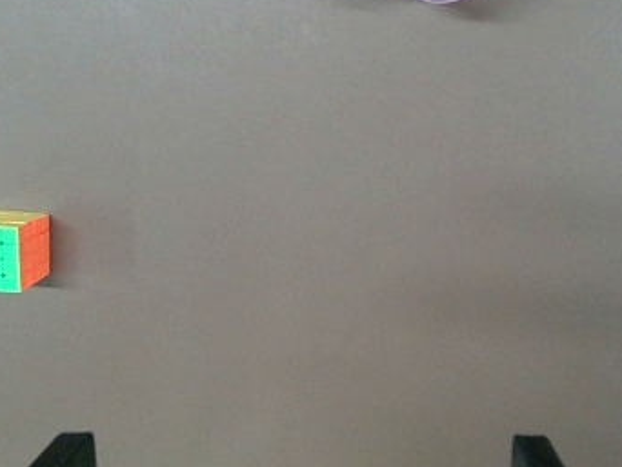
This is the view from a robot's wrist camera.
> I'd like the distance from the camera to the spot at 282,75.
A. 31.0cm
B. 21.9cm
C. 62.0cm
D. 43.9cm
C
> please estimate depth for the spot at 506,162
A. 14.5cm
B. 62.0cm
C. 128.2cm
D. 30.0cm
B
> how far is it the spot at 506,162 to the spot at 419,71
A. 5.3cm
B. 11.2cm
B
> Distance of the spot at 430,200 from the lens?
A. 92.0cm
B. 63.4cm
B
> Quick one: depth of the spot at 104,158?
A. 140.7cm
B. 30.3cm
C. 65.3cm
C
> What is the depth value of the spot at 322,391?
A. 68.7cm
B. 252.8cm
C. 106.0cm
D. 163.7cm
A
